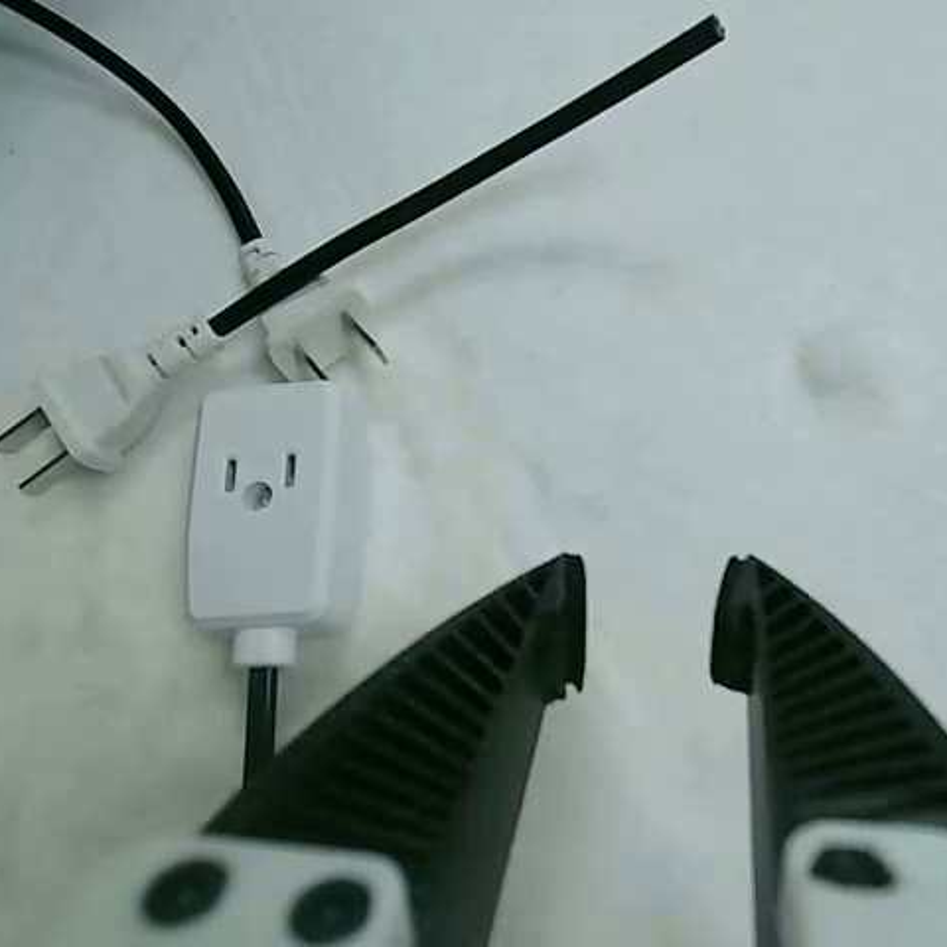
How long is the white outlet socket, measured along its longest visible side?
(A) 3 cm
(B) 5 cm
=> B
